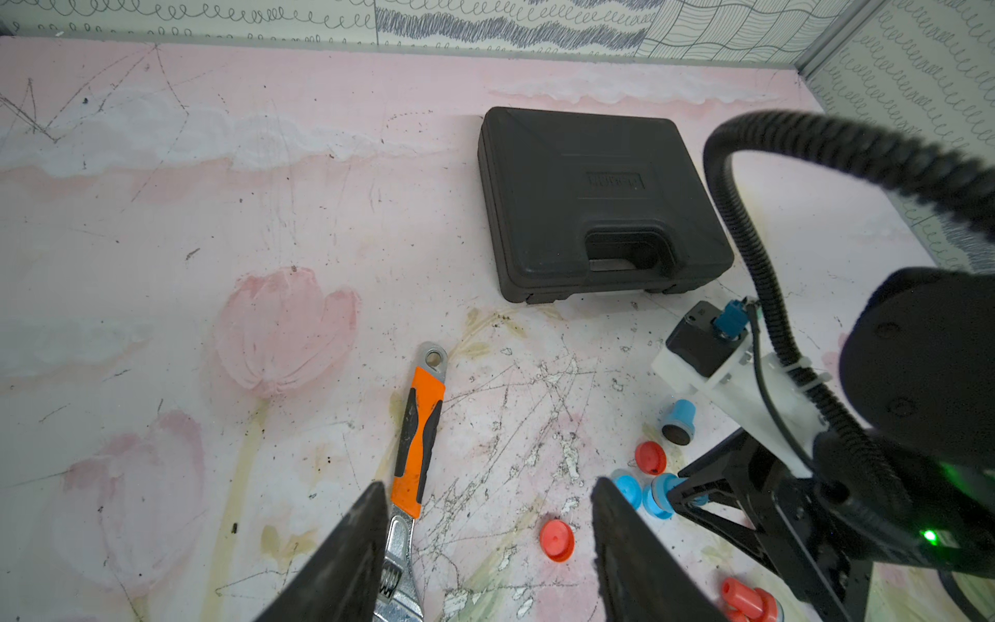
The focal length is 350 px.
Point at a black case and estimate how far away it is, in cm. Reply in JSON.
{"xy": [602, 218], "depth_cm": 32.4}
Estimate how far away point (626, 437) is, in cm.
31.8
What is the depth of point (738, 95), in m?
0.577
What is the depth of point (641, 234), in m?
0.342
